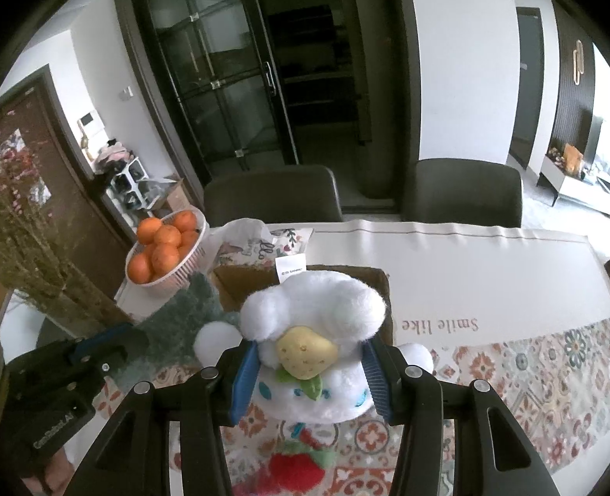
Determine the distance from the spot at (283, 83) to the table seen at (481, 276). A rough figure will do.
about 1.31 m
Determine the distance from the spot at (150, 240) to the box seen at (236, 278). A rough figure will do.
about 0.38 m
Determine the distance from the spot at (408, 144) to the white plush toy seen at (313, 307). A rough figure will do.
about 1.33 m
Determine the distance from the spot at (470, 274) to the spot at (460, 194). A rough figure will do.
about 0.22 m
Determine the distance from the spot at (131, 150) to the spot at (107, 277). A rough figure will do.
about 1.08 m
